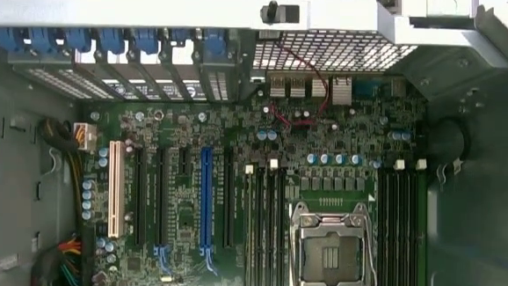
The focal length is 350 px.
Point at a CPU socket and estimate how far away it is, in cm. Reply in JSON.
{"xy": [332, 243], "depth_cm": 32.0}
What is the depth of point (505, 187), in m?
0.228
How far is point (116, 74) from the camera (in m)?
0.242
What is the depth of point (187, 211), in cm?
32.3
